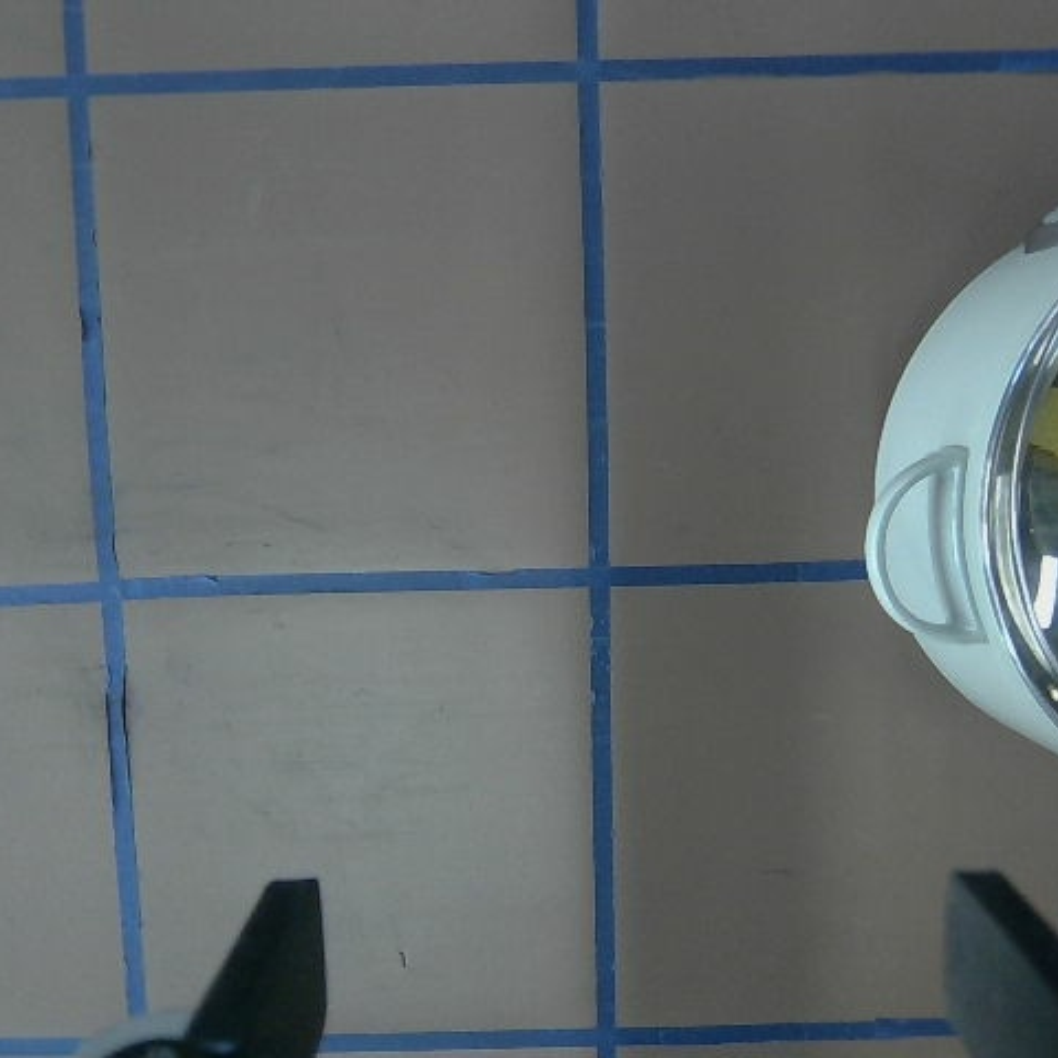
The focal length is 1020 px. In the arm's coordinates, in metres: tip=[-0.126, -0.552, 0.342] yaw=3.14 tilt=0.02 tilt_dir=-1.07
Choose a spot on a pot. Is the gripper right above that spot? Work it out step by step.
Pot: at (948, 441)
Spot straight below the gripper: (579, 591)
Gap right in the picture ~ 0.140 m
Gap up in the picture ~ 0.071 m
Picture right, in the arm's axes = (cos(yaw), sin(yaw)) = (cos(3.14), sin(3.14)) = (-1.000, 0.002)
Picture up, in the arm's axes = (-sin(yaw), cos(yaw)) = (-0.002, -1.000)
Move = gap right * picture right + gap up * picture up = 0.140 * (-1.000, 0.002) + 0.071 * (-0.002, -1.000) = (-0.140, -0.071) m
New position = tip + move = (-0.126, -0.552) + (-0.140, -0.071) = (-0.266, -0.623) m
Distance to move = sqrt((-0.140)**2 + (-0.071)**2) = 0.157 m
Lined up (within 0.02 m)? 0.157 >= 0.02, so no
